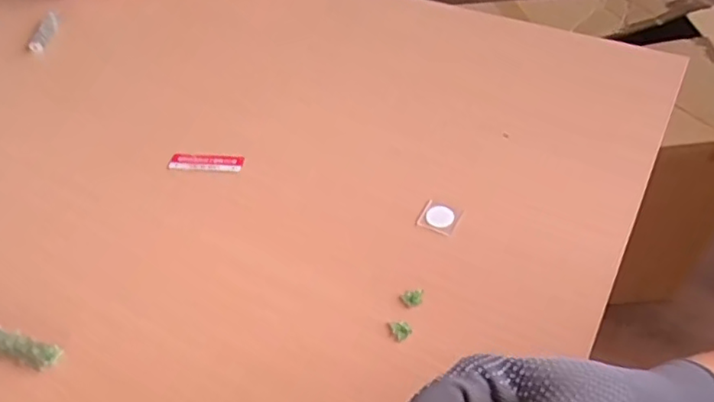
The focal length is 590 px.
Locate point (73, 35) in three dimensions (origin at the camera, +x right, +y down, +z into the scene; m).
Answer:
(-0.338, -0.197, 0.708)

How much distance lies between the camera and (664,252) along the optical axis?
1.221m

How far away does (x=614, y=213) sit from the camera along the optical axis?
0.482 m

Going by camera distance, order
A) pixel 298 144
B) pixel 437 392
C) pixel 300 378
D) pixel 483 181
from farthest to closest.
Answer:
pixel 298 144 → pixel 483 181 → pixel 300 378 → pixel 437 392

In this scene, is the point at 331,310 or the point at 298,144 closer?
the point at 331,310

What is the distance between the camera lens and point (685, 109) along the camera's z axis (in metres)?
0.916

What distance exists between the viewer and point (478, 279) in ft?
1.486

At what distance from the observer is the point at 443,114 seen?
583 millimetres

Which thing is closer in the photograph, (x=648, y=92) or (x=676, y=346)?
(x=648, y=92)

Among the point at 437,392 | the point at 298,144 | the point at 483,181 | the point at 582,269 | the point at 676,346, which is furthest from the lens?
the point at 676,346

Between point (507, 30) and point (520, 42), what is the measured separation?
0.99 inches

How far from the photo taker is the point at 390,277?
45.9cm

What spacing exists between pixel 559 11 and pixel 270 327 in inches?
36.57

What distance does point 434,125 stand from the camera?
57.7 centimetres

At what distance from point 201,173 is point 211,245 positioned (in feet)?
0.276

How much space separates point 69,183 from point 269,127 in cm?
19.2

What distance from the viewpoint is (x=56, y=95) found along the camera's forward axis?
64.1 centimetres

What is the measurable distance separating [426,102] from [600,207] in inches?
7.77

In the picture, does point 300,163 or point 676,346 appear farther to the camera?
point 676,346

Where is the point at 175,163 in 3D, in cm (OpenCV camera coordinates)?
(-16.9, -3.5, 55.3)

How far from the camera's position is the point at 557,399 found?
0.226 m

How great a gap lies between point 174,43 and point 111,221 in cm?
26.7

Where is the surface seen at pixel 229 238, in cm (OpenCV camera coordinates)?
(-10.7, 3.1, 49.7)
